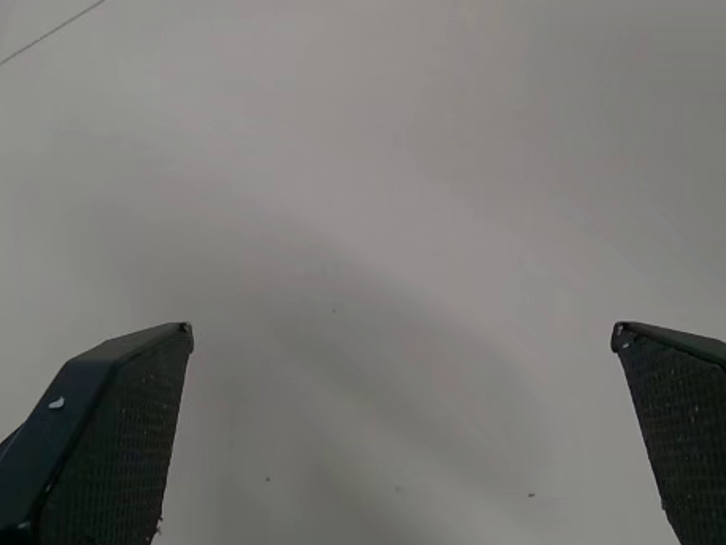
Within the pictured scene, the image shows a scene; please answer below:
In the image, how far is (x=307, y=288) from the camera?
21.9 cm

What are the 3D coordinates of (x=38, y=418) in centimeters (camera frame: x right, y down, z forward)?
(-3.6, 1.6, 6.7)

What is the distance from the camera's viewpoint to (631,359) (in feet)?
0.325

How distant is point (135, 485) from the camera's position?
0.251 ft

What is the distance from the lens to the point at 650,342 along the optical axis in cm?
9.3

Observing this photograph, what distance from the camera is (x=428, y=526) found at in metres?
0.169

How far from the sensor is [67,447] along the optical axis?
63 millimetres

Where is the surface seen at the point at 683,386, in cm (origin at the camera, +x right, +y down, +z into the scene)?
(4.3, 1.5, 8.4)

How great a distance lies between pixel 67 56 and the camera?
296 millimetres

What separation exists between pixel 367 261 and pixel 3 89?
202mm

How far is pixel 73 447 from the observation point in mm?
63

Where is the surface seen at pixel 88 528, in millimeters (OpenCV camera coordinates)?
(-29, 27, 64)

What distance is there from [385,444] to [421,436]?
0.011 meters

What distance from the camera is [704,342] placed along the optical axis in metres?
0.088
